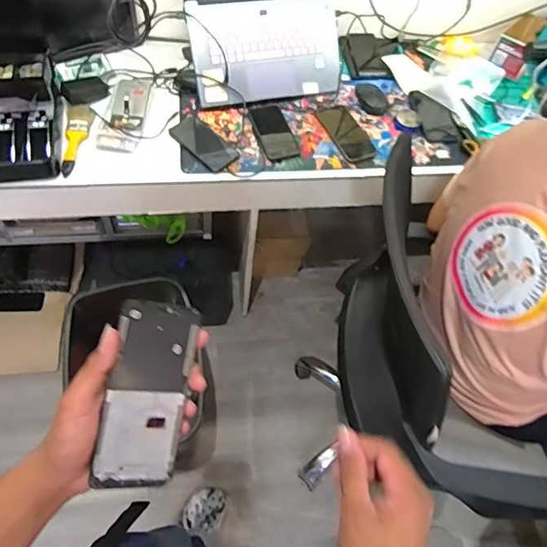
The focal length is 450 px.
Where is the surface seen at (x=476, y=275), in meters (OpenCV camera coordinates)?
(0.347, 0.003, 0.794)

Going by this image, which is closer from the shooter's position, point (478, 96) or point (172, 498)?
point (478, 96)

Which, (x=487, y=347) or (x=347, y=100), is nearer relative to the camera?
(x=487, y=347)

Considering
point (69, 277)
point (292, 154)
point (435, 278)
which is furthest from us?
point (69, 277)

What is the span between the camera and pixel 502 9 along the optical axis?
116.0cm

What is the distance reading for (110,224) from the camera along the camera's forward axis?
1.23 m

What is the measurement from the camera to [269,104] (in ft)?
3.49

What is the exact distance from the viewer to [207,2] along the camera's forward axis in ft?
3.20

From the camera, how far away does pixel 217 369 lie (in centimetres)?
149.9

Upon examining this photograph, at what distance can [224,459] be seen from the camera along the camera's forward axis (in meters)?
1.39

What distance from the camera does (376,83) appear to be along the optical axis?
1144 millimetres

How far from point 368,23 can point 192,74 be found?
0.47 metres

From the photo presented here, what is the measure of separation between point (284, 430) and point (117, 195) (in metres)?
0.89

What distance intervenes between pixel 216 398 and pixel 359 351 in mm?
612

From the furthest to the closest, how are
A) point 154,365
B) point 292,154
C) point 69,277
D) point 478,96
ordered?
point 69,277 > point 478,96 > point 292,154 > point 154,365

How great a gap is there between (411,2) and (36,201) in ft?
3.29

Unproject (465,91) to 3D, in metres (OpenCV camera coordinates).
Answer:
(0.489, -0.464, 1.151)

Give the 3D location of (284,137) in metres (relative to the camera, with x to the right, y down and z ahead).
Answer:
(0.025, -0.312, 1.024)

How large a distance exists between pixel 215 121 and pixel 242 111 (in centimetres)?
6.9

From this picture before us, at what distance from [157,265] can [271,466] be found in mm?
682

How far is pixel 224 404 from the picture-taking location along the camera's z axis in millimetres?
1463

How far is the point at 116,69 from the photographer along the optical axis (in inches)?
41.76
